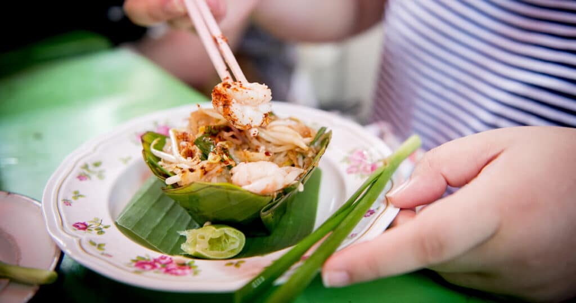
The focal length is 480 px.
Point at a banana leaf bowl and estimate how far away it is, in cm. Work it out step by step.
Pixel: (231, 194)
Edge pixels: (163, 187), (291, 196)
Size in pixels = sqrt((291 - 163)^2 + (196 - 187)^2) = 128 px
Real size ≈ 8.1 cm
Depth = focal length * real size / size in pixels = 480 * 8.1 / 128 = 30.4 cm
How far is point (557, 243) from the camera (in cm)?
23.6
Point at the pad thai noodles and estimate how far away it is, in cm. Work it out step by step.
Pixel: (237, 152)
Edge pixels: (151, 150), (318, 152)
Size in pixels = sqrt((318 - 151)^2 + (152 - 150)^2) = 167 px
Real size ≈ 11.6 cm
Depth = focal length * real size / size in pixels = 480 * 11.6 / 167 = 33.3 cm
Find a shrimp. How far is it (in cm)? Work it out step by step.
Pixel: (264, 177)
Edge pixels: (232, 177), (304, 170)
Size in pixels = sqrt((304 - 232)^2 + (177 - 170)^2) = 72 px
Real size ≈ 4.5 cm
Depth = focal length * real size / size in pixels = 480 * 4.5 / 72 = 30.0 cm
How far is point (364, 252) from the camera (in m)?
0.233
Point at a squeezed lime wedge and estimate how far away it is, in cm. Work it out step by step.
Pixel: (213, 241)
Edge pixels: (182, 243), (245, 241)
Size in pixels = sqrt((245 - 182)^2 + (243 - 241)^2) = 63 px
Real size ≈ 3.9 cm
Depth = focal length * real size / size in pixels = 480 * 3.9 / 63 = 29.7 cm
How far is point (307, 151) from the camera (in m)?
0.339
